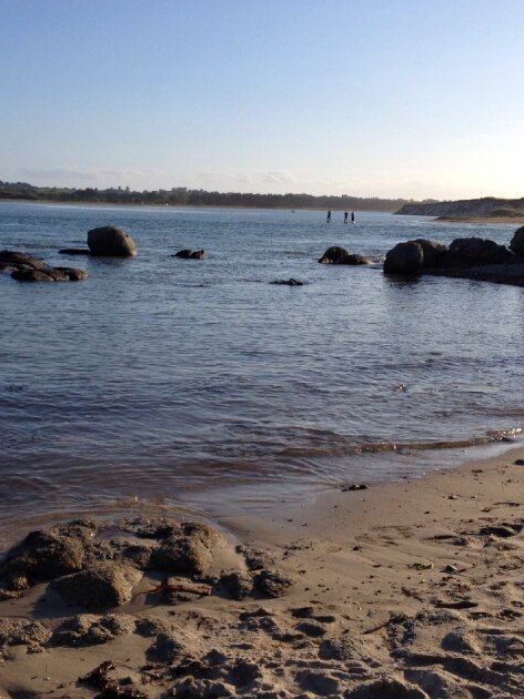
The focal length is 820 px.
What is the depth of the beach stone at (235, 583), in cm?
560.5
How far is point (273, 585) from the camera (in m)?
5.613
